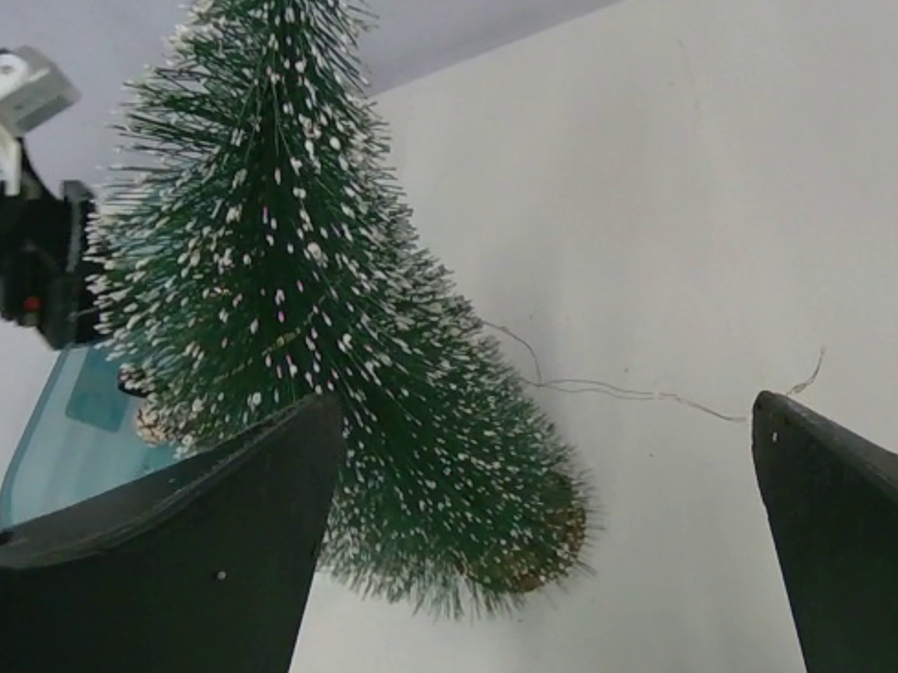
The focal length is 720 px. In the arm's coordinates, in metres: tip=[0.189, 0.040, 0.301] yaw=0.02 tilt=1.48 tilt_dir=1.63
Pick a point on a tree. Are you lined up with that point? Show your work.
Tree: at (294, 292)
Where the gripper would land if lowered straight down: (763, 647)
Gap right in the picture ≈ -0.050 m
Gap up in the picture ≈ 0.027 m
Picture right, in the arm's axes = (cos(yaw), sin(yaw)) = (cos(0.02), sin(0.02)) = (1.000, 0.020)
Picture up, in the arm's axes = (-sin(yaw), cos(yaw)) = (-0.020, 1.000)
Move = gap right × picture right + gap up × picture up = -0.050 × (1.000, 0.020) + 0.027 × (-0.020, 1.000) = (-0.051, 0.026) m
Goal = tip + move = (0.189, 0.040) + (-0.051, 0.026) = (0.138, 0.066) m
Length of the move = √((-0.051)² + 0.026²) = 0.057 m
Lined up (within 0.02 m)? 0.057 ≥ 0.02, so no
